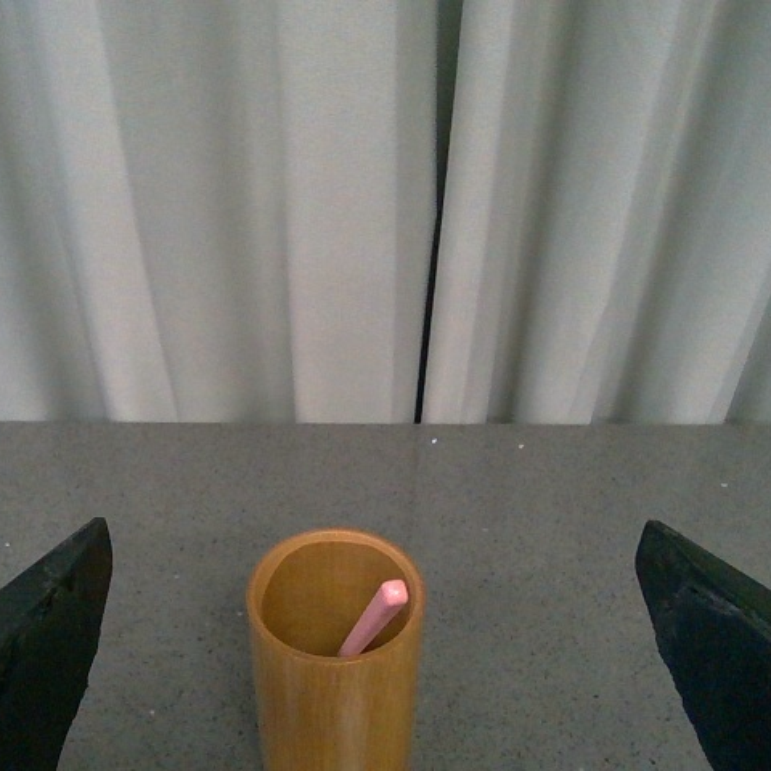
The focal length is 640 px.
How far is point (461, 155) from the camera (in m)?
0.51
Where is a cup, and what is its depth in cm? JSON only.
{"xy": [334, 713], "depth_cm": 26.7}
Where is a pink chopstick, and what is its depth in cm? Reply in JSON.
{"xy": [389, 601], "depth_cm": 19.5}
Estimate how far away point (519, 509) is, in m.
0.54
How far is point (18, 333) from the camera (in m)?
0.62
